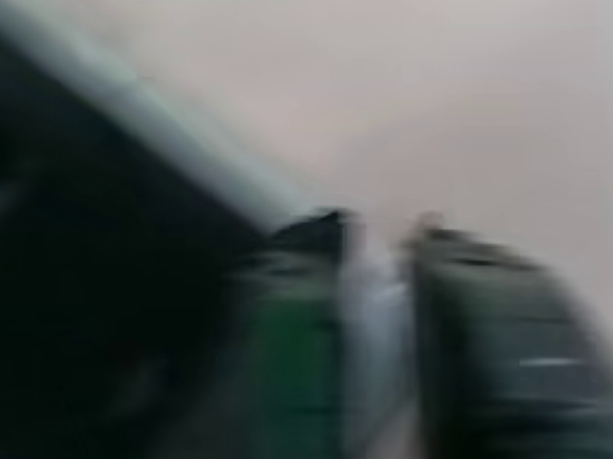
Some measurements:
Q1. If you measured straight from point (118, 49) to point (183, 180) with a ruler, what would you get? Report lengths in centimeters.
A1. approximately 3.1 cm

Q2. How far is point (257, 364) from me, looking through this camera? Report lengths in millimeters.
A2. approximately 69 mm

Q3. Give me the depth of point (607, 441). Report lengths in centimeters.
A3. approximately 6.4 cm

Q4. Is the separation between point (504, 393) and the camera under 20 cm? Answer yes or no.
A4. yes

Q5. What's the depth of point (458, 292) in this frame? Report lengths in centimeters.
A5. approximately 7.8 cm

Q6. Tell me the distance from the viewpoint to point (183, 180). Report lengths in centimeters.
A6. approximately 11.7 cm

